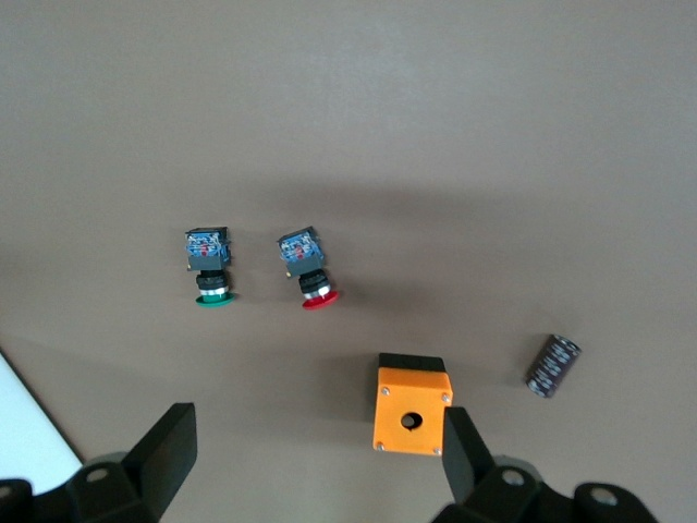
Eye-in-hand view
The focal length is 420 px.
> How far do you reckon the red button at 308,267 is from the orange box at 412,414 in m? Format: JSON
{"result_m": 0.183}
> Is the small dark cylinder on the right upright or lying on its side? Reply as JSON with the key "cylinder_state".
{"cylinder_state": "lying on its side"}
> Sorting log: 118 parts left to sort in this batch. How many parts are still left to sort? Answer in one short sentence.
There are 118 parts left to sort.
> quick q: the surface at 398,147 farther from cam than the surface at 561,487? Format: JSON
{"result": false}
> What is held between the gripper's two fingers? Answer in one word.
Nothing
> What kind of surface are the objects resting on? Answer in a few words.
A plain, smooth grey surface
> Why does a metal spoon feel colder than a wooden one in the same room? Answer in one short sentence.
Metal conducts heat away from your hand faster than wood does.
